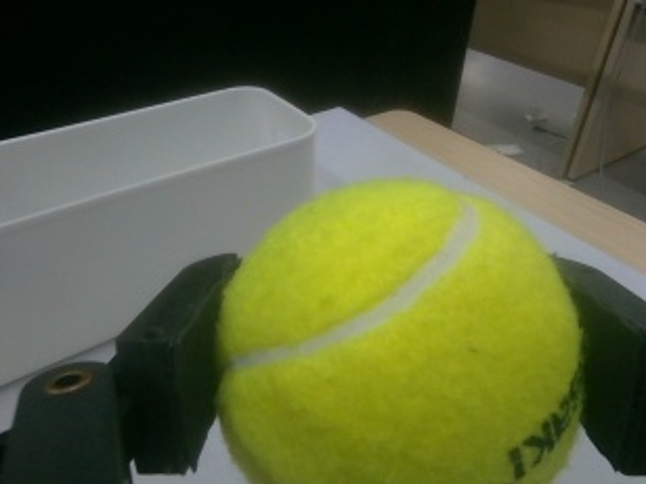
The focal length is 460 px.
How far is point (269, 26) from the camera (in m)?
1.133
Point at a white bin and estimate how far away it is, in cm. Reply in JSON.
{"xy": [57, 218], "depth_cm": 20.9}
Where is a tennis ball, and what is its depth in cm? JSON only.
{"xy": [399, 397], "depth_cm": 6.2}
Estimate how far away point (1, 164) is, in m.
0.261
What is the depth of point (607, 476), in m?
0.213
